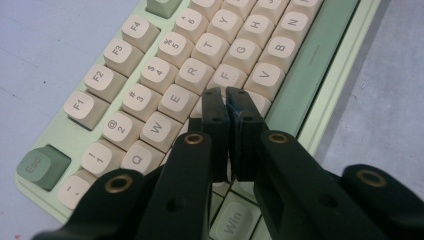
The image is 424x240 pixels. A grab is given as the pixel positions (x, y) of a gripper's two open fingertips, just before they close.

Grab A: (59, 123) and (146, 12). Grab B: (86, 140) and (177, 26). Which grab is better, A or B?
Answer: A

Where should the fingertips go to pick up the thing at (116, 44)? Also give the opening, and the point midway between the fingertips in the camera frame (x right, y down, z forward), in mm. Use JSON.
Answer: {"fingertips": [[69, 129], [148, 15]], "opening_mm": 85, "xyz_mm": [-61, -31, 132]}

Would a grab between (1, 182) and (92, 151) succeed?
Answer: No

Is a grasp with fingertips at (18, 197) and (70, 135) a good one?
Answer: Yes

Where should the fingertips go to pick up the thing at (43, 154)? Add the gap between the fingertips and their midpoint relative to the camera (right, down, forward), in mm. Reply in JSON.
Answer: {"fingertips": [[20, 198], [70, 136]], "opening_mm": 39, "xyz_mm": [-91, 25, 118]}

